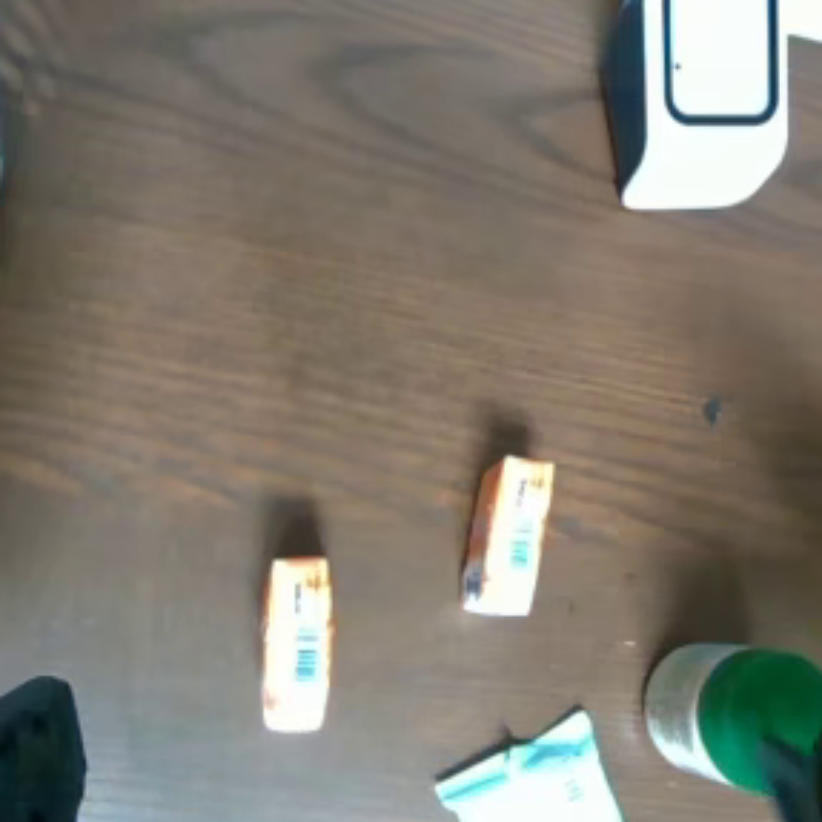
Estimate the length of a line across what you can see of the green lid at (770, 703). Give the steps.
Physical size ~ 6.4 cm
Opposite edges: (713, 761), (812, 662)
Size in pixels = sqrt((812 - 713)**2 + (761 - 662)**2) = 140 px
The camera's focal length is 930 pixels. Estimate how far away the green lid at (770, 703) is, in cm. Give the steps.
Distance = focal length * physical size / size in pixels = 930 * 6.4 / 140 = 42.5 cm
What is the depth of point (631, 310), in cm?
54.9
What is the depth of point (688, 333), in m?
0.555
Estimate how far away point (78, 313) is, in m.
0.472
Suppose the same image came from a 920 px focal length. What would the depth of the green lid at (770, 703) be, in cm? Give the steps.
Distance = focal length * physical size / size in pixels = 920 * 6.4 / 140 = 42.1 cm
